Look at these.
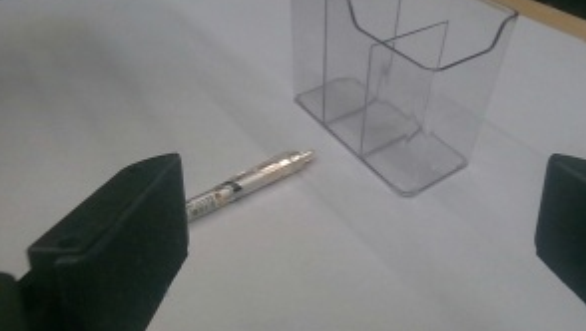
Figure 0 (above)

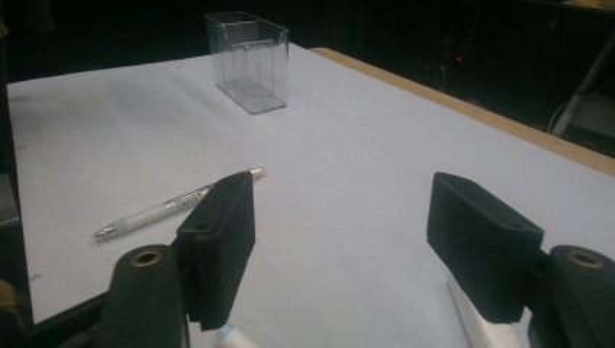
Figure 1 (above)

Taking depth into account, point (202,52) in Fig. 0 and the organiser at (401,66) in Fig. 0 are 22.6 centimetres apart.
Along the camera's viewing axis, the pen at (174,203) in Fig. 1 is 26.4 centimetres out.
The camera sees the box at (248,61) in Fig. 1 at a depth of 39.2 centimetres.
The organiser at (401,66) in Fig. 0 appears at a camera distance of 20.7 centimetres.
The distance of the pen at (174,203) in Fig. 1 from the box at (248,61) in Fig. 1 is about 21.2 centimetres.
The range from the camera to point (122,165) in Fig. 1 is 31.6 centimetres.
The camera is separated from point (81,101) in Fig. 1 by 42.3 centimetres.
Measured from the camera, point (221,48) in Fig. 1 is 42.2 centimetres away.
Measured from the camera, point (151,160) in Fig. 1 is 32.6 centimetres away.
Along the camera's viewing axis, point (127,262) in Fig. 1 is 6.1 centimetres out.
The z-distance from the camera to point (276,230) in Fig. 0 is 23.8 centimetres.
